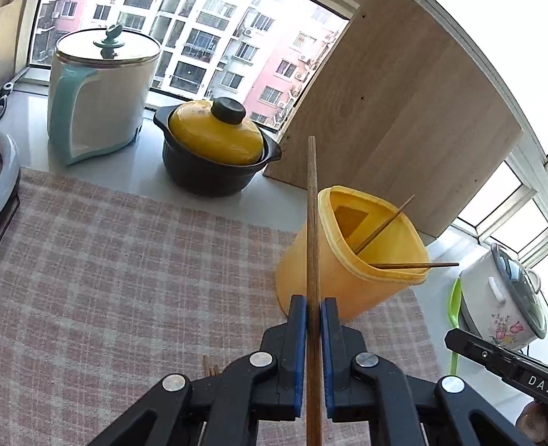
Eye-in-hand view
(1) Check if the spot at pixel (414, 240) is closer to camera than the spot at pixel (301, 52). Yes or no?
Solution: Yes.
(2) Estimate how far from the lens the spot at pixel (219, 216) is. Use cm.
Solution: 39.1 cm.
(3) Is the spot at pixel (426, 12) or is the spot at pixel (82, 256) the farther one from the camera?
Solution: The spot at pixel (426, 12).
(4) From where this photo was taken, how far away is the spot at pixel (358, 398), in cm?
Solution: 6.2 cm.
